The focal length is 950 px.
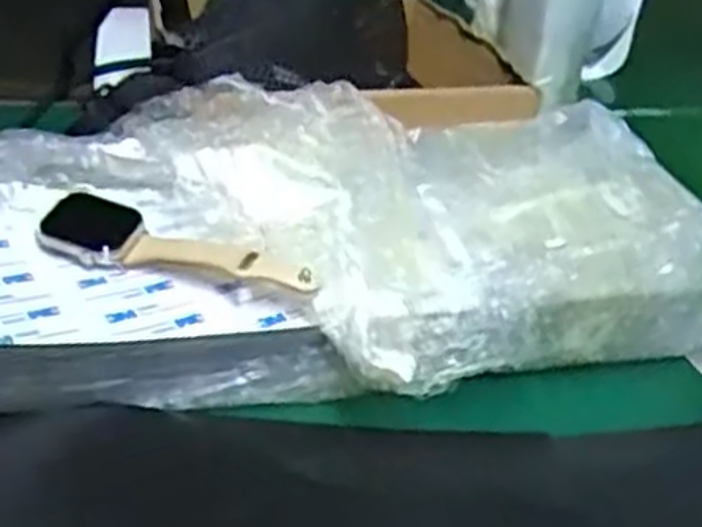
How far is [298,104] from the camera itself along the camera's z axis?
0.470 m

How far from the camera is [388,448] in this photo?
0.383 meters

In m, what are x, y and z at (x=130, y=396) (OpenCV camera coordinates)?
(-0.091, 0.055, 0.388)

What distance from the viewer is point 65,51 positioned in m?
0.739

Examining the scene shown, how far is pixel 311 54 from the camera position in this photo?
0.525 metres

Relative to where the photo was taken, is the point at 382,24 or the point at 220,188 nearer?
the point at 220,188

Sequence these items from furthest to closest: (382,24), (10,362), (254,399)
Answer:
(382,24)
(254,399)
(10,362)

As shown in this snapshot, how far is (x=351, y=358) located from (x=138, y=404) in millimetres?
90

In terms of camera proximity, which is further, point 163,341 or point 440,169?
point 440,169

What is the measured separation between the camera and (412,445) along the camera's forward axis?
0.390 m

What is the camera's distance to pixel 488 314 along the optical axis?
411 millimetres

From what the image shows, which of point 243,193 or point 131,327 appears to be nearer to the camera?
point 131,327

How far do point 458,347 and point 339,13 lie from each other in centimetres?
21.7

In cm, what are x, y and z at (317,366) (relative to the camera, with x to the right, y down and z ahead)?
(-1.4, 4.4, 40.6)

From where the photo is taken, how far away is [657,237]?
43.4cm

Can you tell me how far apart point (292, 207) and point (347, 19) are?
139mm

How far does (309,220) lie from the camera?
1.396 feet

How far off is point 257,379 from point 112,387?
6.0 centimetres

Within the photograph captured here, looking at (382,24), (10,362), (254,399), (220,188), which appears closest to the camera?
(10,362)

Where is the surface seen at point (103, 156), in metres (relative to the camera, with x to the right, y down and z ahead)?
(-0.118, -0.051, 0.450)

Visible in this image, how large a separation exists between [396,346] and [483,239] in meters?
0.091

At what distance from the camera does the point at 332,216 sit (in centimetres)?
42.5

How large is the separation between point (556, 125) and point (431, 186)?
0.326 ft
